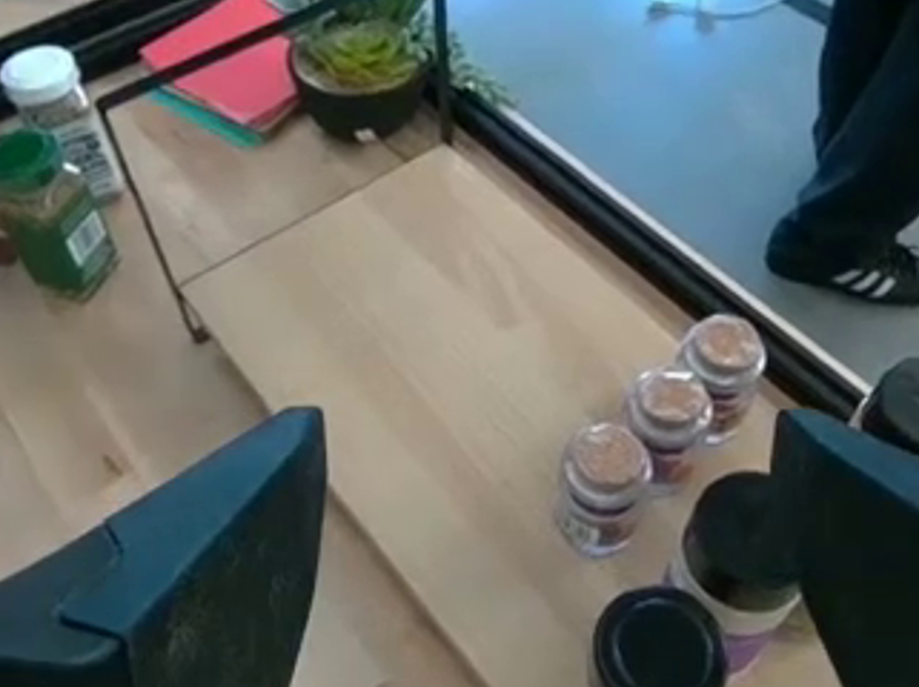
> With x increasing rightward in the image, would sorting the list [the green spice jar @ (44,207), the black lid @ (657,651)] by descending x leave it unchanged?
No.
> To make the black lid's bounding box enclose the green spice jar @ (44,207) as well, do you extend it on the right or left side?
Left.
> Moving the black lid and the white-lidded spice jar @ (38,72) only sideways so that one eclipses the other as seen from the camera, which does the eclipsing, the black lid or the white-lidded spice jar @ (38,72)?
The black lid.
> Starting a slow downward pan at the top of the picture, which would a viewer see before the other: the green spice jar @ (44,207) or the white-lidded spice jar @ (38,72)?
The white-lidded spice jar.
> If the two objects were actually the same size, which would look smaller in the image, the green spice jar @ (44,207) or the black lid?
The green spice jar.
